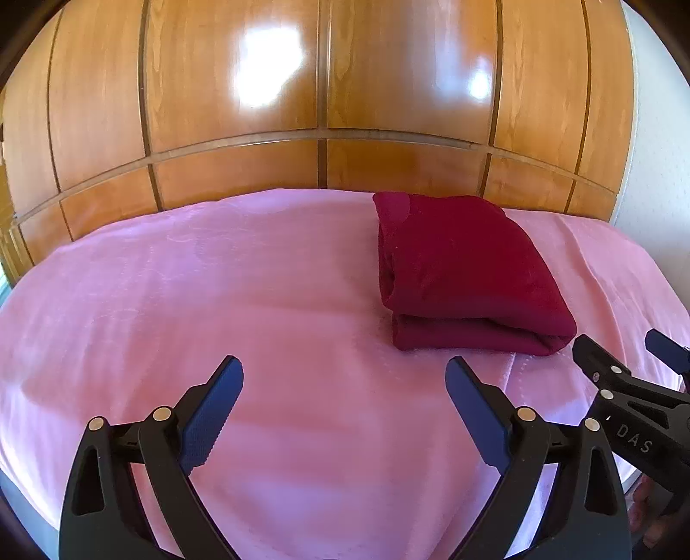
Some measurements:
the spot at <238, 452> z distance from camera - 142 mm.
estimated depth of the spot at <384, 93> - 412 mm.
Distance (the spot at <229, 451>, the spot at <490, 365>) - 220 mm.
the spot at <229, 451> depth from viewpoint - 142 mm.
